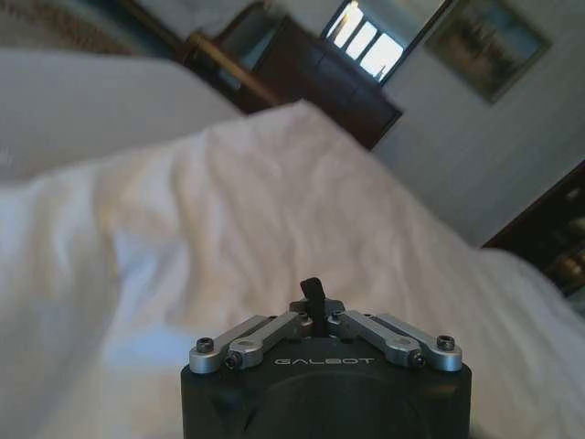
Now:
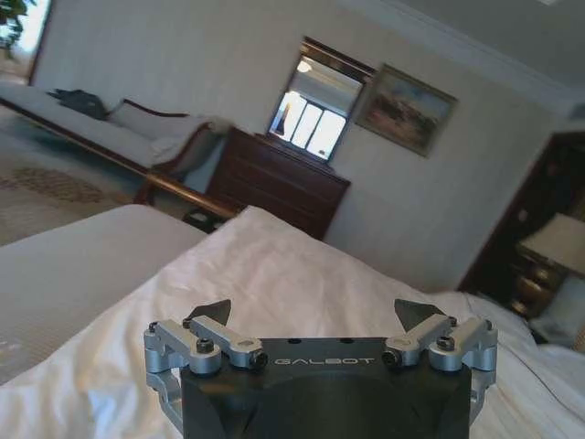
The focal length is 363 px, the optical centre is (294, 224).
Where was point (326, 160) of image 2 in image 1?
[379, 83]
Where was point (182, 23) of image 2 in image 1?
out of view
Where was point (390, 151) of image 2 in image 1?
[454, 88]
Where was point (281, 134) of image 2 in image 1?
[339, 40]
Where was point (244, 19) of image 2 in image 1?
out of view
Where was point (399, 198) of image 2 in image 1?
[447, 144]
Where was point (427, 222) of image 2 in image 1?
[468, 177]
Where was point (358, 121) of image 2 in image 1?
[428, 45]
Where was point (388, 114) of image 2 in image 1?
[465, 44]
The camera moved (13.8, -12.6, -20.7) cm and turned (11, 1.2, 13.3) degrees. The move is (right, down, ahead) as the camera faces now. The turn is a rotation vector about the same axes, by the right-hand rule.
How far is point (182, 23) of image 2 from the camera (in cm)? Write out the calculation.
Match in image 1: out of view, so can't triangulate
Depth ≈ 338.2 cm
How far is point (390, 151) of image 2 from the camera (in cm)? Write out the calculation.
Match in image 1: (454, 88)
Lens distortion: small
Corrected for the turn = (454, 88) rotated by (-11, -1.2, -13.3) degrees = (411, 134)
Disparity in x = 411 - 390 = 21 px
Pixels from centre = 411 - 294 = 117 px
Depth = (focal length × move right - pixels from centre × move ahead) / disparity = (363 × 13.8 - 117 × (-20.7)) / 21 = (5009.4 - (-2421.9)) / 21 = 7431.3 / 21 = 353.9 cm
